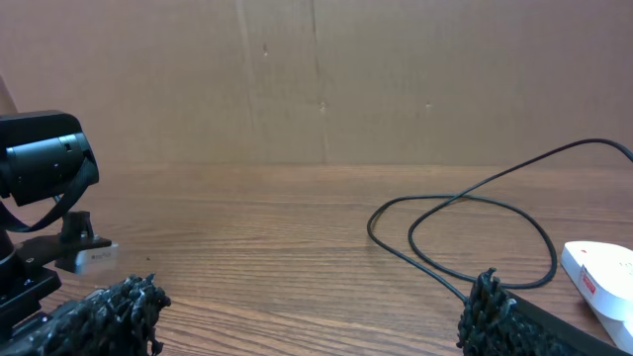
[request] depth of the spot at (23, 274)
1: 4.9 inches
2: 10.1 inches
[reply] 2: 10.1 inches
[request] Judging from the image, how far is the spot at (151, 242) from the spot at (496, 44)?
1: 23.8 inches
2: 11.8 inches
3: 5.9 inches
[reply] 1: 23.8 inches
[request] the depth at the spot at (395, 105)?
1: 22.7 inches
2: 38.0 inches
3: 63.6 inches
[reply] 1: 22.7 inches
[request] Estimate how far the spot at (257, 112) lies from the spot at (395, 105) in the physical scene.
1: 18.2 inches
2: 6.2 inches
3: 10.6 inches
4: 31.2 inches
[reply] 3: 10.6 inches
